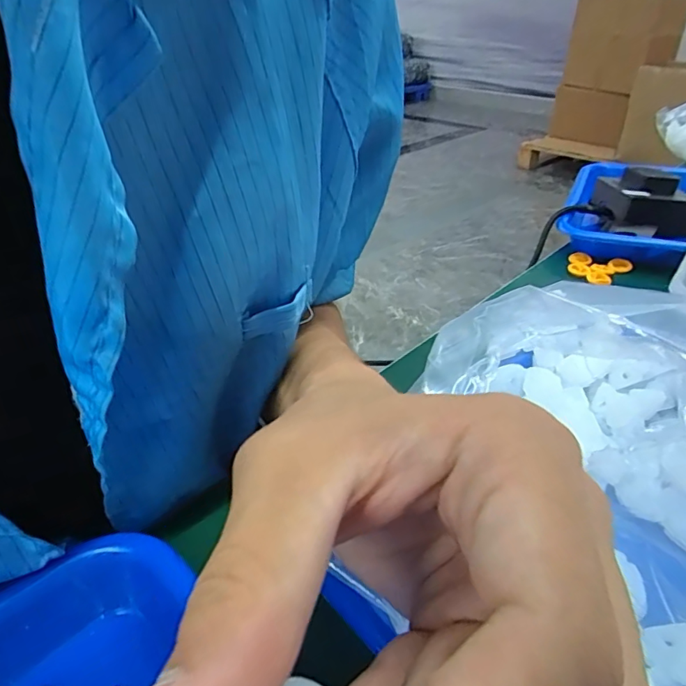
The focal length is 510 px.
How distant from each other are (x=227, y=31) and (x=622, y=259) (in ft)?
1.29

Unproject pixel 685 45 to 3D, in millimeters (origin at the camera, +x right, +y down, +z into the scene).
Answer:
(1349, -1163, 2002)

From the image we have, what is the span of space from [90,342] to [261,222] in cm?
7.1

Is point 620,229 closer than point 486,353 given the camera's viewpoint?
No

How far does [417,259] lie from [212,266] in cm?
187.9

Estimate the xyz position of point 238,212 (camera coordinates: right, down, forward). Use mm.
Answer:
(-36, -45, 183)

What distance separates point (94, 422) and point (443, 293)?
1.69 m

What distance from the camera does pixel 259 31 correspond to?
17.1 centimetres

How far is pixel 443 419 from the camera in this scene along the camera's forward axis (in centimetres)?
10.6

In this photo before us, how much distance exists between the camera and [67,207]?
5.29 inches

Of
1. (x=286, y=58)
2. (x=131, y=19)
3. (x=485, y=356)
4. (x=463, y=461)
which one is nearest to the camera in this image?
(x=463, y=461)

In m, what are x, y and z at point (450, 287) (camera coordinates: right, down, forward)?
(0.386, -0.194, 1.823)

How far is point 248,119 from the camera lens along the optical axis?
176mm

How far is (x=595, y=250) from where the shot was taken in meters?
0.47

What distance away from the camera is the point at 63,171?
0.427 feet

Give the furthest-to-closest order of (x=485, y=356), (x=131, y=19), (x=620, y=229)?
(x=620, y=229)
(x=485, y=356)
(x=131, y=19)

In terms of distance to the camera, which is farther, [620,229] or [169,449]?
[620,229]

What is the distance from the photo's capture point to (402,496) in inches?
4.12

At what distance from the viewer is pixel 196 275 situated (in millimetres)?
185

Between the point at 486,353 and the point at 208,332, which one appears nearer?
the point at 208,332

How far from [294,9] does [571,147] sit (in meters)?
2.78

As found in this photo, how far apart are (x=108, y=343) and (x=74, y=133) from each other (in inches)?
2.23

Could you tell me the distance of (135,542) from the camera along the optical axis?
0.652 feet
